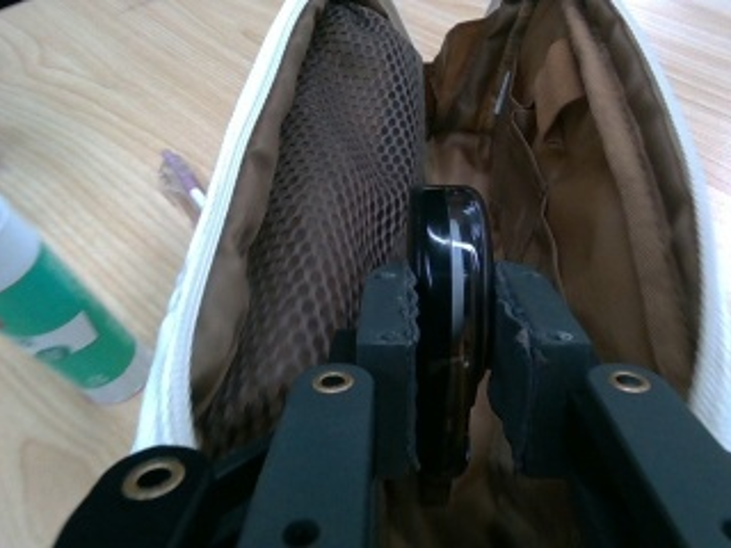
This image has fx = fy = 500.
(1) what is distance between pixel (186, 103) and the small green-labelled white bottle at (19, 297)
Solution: ~0.189 m
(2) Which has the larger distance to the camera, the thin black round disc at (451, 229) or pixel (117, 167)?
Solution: Pixel (117, 167)
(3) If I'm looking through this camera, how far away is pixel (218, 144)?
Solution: ~0.272 m
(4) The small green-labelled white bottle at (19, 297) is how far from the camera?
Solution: ~0.138 m
